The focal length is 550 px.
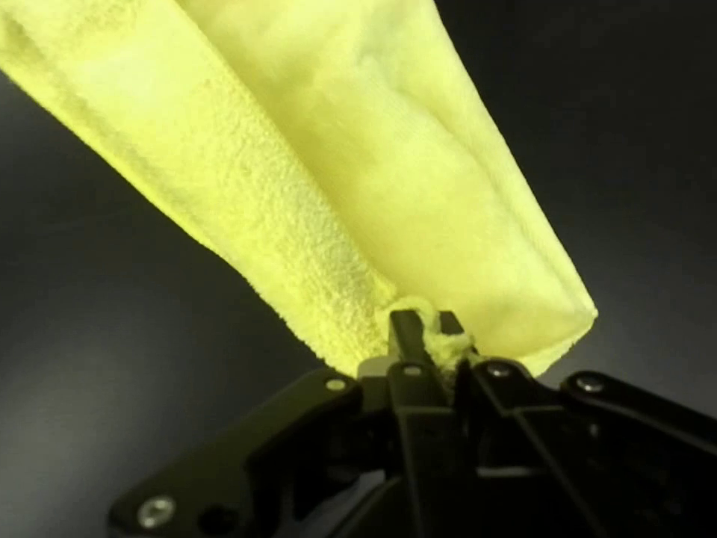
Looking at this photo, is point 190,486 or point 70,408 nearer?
point 190,486

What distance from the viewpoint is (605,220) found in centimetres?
27.8

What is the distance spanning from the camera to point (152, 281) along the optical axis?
252 mm

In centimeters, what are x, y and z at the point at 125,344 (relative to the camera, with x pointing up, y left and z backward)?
(-3.6, 11.2, -25.6)

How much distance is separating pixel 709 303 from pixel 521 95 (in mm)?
145

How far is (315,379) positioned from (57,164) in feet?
0.61

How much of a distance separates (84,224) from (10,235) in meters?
0.03

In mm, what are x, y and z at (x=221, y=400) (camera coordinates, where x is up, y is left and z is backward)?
(-64, 67, -265)

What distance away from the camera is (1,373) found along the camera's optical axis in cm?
25.4

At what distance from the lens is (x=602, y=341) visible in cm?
29.0

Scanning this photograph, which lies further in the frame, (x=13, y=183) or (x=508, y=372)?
(x=13, y=183)

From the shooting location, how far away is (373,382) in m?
0.13

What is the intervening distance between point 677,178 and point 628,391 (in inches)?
7.69

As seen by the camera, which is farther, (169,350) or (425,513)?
(169,350)

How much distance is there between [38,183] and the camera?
0.24 metres

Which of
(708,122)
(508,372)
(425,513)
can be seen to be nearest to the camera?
(425,513)

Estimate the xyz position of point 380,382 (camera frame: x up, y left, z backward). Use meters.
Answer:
(-0.026, -0.005, -0.126)

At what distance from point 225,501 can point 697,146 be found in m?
0.28

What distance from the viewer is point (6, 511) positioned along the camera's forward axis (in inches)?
10.57

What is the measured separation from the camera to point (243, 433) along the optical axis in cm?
10.3

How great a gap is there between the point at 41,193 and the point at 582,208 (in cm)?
25.6

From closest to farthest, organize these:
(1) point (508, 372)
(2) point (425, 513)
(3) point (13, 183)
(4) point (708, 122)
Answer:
(2) point (425, 513), (1) point (508, 372), (3) point (13, 183), (4) point (708, 122)

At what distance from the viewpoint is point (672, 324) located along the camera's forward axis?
29.2cm
